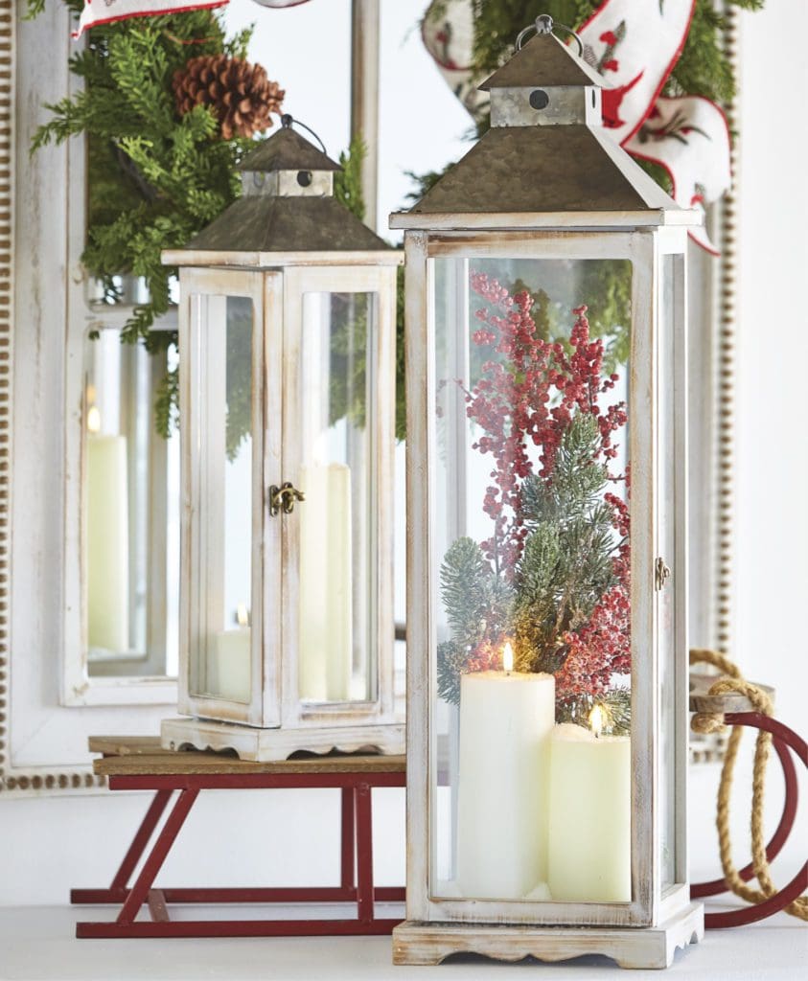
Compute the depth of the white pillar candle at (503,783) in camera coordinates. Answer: approximately 191 cm
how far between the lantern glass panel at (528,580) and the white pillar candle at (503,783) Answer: approximately 16 cm
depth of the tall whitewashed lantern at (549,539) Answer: approximately 191 cm
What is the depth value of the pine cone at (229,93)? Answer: approximately 228 cm
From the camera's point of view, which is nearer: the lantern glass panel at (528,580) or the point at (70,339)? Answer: the lantern glass panel at (528,580)
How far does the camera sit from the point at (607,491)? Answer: approximately 191 cm
